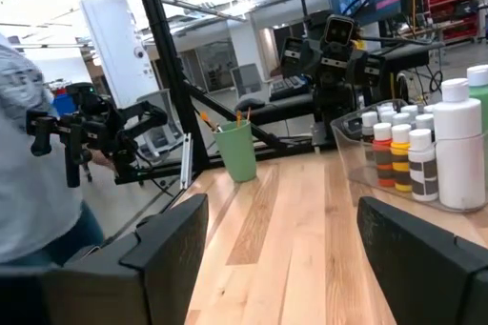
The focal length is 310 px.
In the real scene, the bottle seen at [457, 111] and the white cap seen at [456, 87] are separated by 1.1 in, point to point.
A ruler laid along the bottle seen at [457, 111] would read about 6.5 in.
